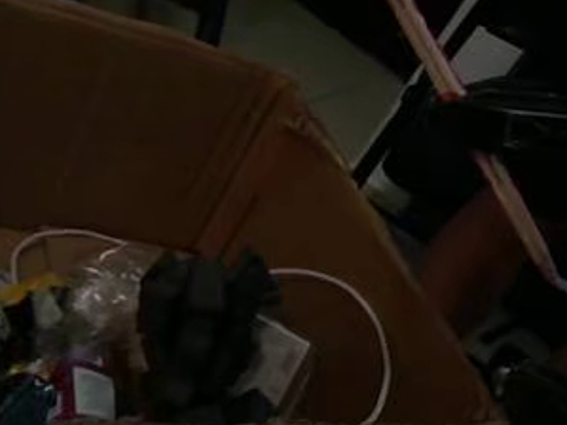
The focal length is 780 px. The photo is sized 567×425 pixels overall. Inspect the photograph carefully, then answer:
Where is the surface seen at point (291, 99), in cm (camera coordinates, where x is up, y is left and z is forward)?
(7.8, -0.5, 53.9)

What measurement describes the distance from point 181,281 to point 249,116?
0.172 m

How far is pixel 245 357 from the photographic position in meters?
0.448

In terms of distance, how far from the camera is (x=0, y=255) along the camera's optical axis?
50.2cm

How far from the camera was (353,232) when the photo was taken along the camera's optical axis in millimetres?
485

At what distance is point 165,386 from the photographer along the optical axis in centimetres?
41.3

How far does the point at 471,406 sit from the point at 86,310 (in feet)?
0.713

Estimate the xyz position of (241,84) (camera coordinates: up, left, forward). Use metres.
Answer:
(0.089, 0.029, 0.541)

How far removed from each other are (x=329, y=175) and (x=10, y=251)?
222 mm

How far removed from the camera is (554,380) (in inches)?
3.95

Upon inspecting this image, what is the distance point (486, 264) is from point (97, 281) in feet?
2.131

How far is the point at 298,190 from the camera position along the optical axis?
0.525 m

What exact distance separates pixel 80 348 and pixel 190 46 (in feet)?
0.713

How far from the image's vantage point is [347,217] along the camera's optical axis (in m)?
0.490

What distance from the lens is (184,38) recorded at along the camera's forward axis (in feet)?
1.691

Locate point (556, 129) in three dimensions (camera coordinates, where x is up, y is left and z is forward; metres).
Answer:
(0.029, -0.096, 0.282)

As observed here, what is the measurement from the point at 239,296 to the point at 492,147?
0.186m

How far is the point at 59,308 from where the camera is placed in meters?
0.432
